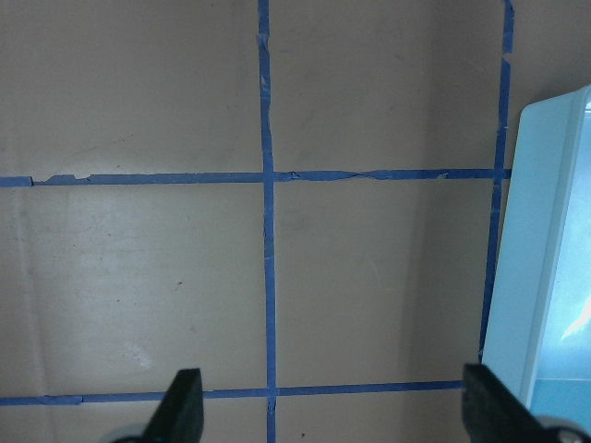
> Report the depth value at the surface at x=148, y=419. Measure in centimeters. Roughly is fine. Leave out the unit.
48
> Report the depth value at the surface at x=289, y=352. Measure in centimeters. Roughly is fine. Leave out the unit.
47
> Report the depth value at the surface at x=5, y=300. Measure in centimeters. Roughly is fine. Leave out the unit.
44
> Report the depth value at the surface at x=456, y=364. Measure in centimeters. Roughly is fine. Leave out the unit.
48
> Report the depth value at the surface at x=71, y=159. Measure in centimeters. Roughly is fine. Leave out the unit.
42
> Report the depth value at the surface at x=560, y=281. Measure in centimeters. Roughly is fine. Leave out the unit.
47
